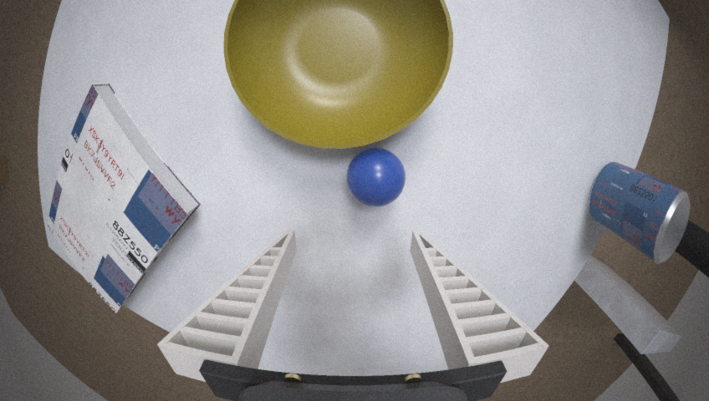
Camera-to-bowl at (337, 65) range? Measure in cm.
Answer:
About 18.3 centimeters.
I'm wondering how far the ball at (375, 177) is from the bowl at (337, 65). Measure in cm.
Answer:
About 8.9 centimeters.
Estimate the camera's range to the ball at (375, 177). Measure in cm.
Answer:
About 17.5 centimeters.
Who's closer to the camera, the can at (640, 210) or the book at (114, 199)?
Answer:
The can.
